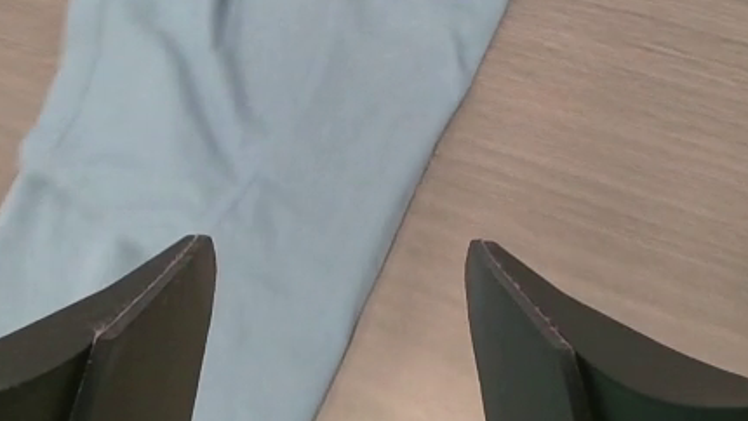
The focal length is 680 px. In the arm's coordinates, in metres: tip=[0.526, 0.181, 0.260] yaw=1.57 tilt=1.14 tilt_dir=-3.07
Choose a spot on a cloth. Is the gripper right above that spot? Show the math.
Cloth: at (273, 47)
Where the gripper would land: (413, 310)
Gap right in the picture ≈ -0.083 m
Gap up in the picture ≈ 0.160 m
Picture right, in the arm's axes = (cos(yaw), sin(yaw)) = (cos(1.57), sin(1.57)) = (0.001, 1.000)
Picture up, in the arm's axes = (-sin(yaw), cos(yaw)) = (-1.000, 0.001)
Move = gap right × picture right + gap up × picture up = -0.083 × (0.001, 1.000) + 0.160 × (-1.000, 0.001) = (-0.160, -0.083) m
New position = tip + move = (0.526, 0.181) + (-0.160, -0.083) = (0.366, 0.098) m
Distance to move = √((-0.160)² + (-0.083)²) = 0.180 m
Lined up (within 0.02 m)? 0.180 ≥ 0.02, so no
